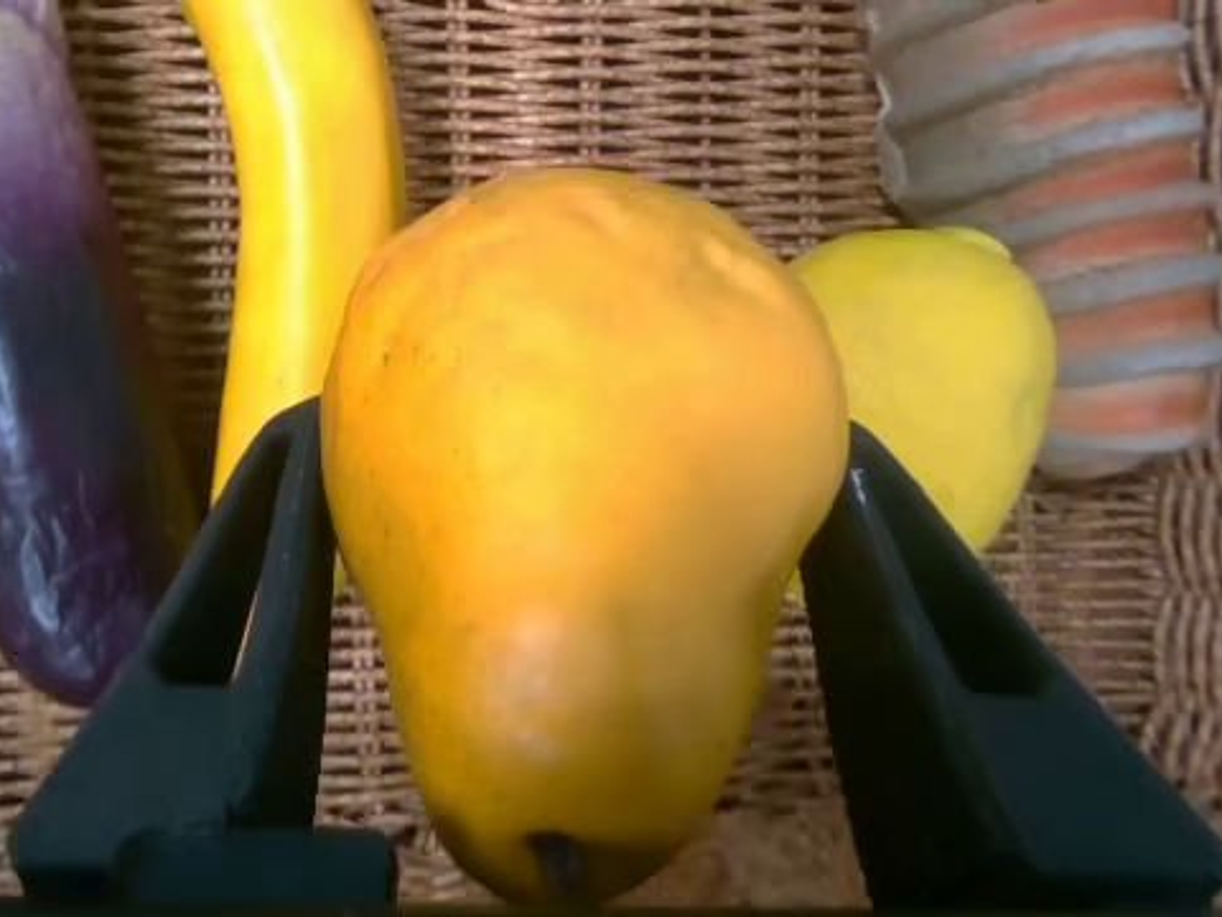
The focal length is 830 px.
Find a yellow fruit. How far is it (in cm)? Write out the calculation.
Location: (922, 291)
Edge pixels: (896, 231), (1007, 510)
Size in pixels = √((1007 - 896)² + (510 - 231)²) = 300 px
True size ≈ 5.4 cm
Distance from the camera = focal length · true size / size in pixels = 830 · 5.4 / 300 = 14.9 cm
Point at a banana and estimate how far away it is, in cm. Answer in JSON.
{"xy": [294, 49], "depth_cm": 14.3}
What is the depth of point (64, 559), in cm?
14.1
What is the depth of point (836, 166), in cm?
19.6
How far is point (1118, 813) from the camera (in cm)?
6.7
